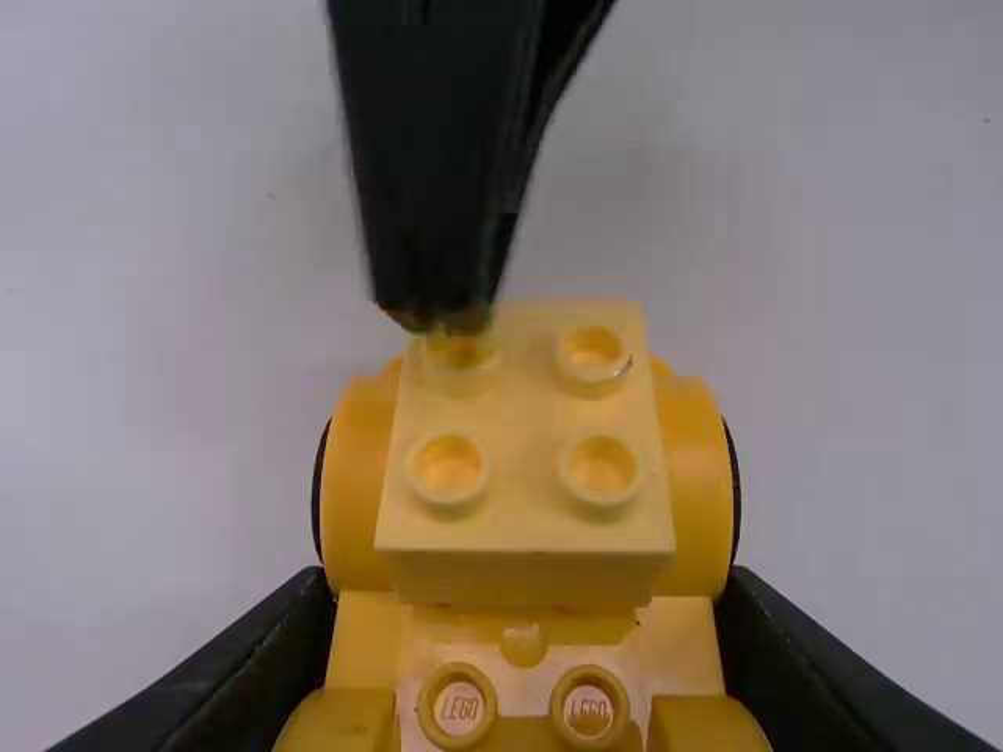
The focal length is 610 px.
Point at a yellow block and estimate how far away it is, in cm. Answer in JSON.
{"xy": [524, 500], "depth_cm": 6.9}
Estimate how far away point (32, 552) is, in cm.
11.1
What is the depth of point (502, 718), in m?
0.075
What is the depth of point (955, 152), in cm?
16.2
